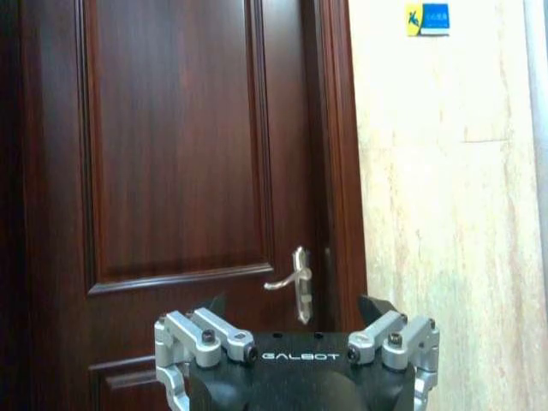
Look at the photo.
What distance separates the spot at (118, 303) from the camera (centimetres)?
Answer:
63.1cm
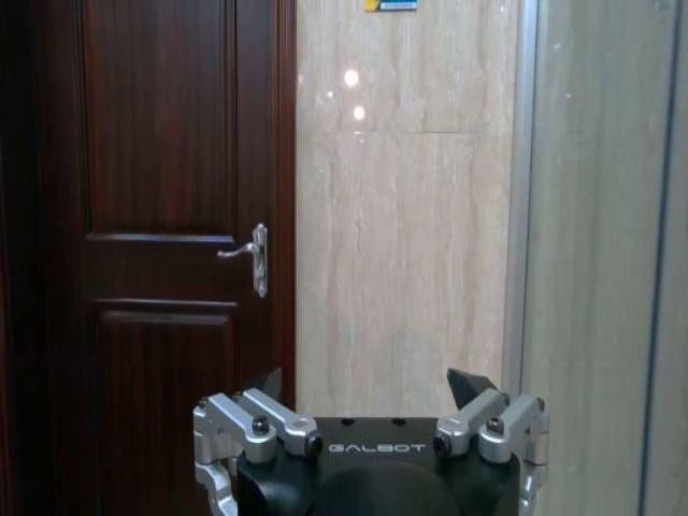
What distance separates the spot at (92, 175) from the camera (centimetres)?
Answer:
95.8cm
